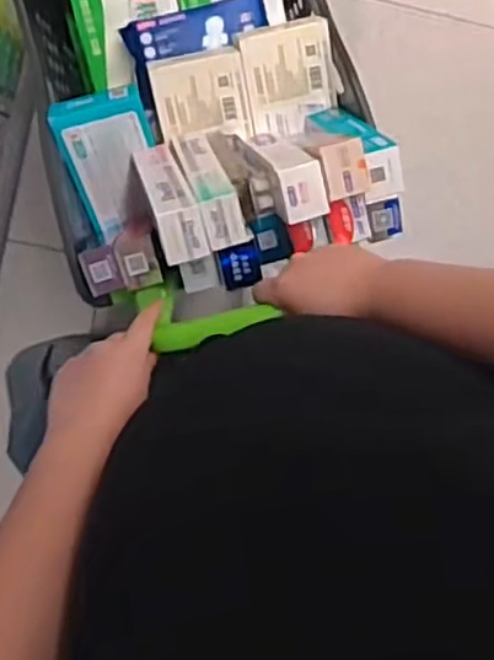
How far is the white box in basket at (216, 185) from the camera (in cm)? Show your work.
Edge pixels: (190, 135), (233, 246)
Actual size ≈ 13.2 cm
Apparent size = √((233 - 190)² + (246 - 135)²) = 119 px
Focal length ≈ 780 px
Depth = focal length × actual size / apparent size = 780 × 13.2 / 119 = 86.5 cm
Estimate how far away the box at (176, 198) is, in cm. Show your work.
Edge pixels: (152, 146), (191, 261)
Actual size ≈ 13.3 cm
Apparent size = √((191 - 152)² + (261 - 146)²) = 121 px
Depth = focal length × actual size / apparent size = 780 × 13.3 / 121 = 85.7 cm
